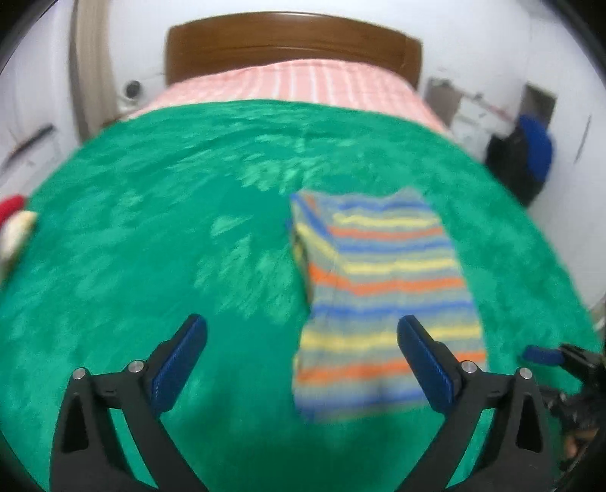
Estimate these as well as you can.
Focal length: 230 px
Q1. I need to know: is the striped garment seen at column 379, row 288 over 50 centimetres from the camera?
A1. No

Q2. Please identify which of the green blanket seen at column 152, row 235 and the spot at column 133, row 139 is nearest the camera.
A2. Of the two, the green blanket seen at column 152, row 235 and the spot at column 133, row 139, the one nearest the camera is the green blanket seen at column 152, row 235.

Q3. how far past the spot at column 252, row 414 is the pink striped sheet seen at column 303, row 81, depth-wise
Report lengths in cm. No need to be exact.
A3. Relative to the camera, the pink striped sheet seen at column 303, row 81 is deeper than the spot at column 252, row 414 by 87 centimetres.

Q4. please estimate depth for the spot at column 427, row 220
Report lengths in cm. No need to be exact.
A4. The spot at column 427, row 220 lies at roughly 28 centimetres from the camera.

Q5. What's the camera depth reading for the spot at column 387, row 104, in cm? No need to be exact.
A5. From the look of it, the spot at column 387, row 104 is 101 centimetres from the camera.

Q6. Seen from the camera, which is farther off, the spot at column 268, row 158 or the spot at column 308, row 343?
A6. From the camera's viewpoint, the farther of the spot at column 268, row 158 and the spot at column 308, row 343 is the spot at column 268, row 158.

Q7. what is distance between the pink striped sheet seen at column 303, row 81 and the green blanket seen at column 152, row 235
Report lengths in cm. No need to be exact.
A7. The green blanket seen at column 152, row 235 lies at a distance from the pink striped sheet seen at column 303, row 81 of about 118 centimetres.

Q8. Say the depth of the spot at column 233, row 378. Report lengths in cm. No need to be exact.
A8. The camera sees the spot at column 233, row 378 at a depth of 15 centimetres.

